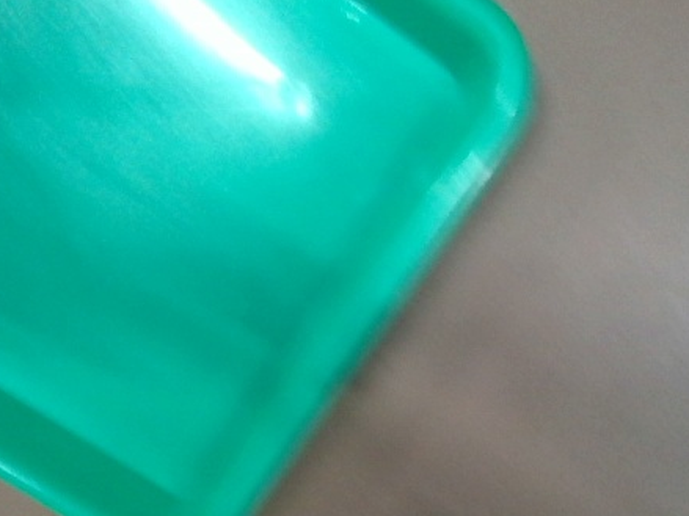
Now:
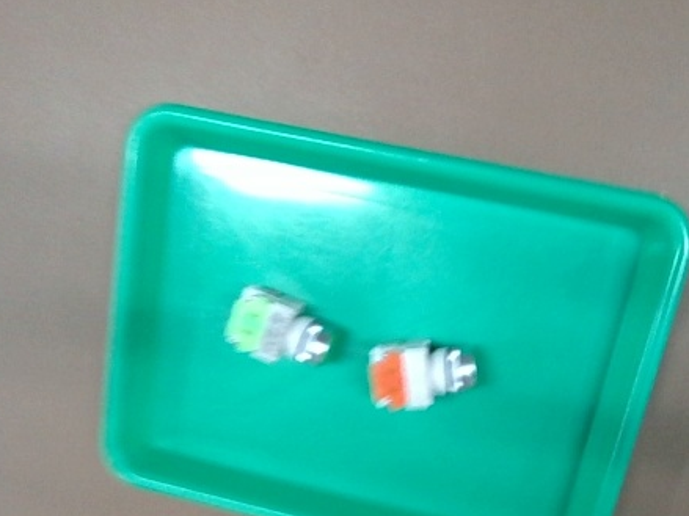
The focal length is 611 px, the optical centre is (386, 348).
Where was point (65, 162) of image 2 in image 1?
out of view
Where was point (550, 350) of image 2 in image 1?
[271, 216]
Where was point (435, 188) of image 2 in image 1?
out of view
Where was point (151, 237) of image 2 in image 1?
out of view
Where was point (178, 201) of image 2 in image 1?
out of view
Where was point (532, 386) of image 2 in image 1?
[228, 262]
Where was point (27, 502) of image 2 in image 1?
out of view
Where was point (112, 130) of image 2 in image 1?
out of view
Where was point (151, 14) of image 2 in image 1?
out of view
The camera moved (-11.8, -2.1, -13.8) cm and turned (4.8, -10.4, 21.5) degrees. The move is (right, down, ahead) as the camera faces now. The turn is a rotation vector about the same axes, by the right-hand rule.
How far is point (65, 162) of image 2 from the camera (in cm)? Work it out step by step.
Same point in image 1: out of view, so can't triangulate
Depth ≈ 39.9 cm
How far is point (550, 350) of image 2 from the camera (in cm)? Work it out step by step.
Same point in image 1: (271, 216)
Lens distortion: small
With the camera's turn undone = (271, 216) rotated by (-4.8, 10.4, -21.5) degrees = (352, 299)
Shift in x = 352 - 550 = -198 px
Pixels from centre = 352 - 386 = -34 px
Depth = (focal length * move right - pixels from centre * move ahead) / shift = (611 * (-11.8) - (-34) * (-13.8)) / (-198) = (-7209.8 - 469.2) / (-198) = -7679 / (-198) = 38.8 cm
